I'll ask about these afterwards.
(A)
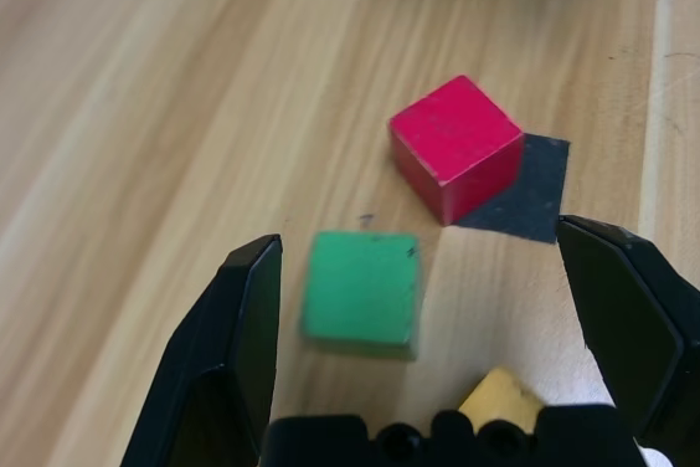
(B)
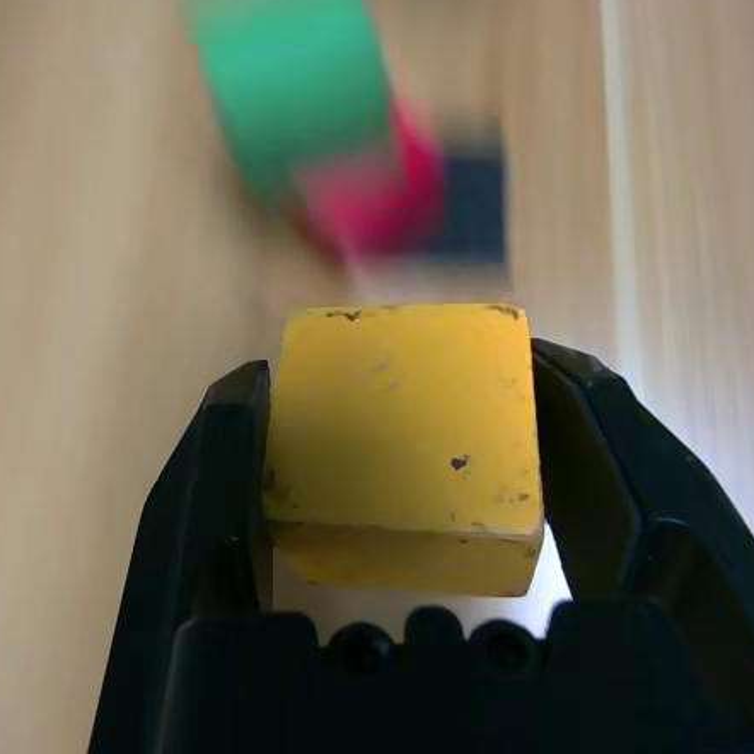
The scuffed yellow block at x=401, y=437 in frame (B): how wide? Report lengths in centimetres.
Around 3.9 cm across.

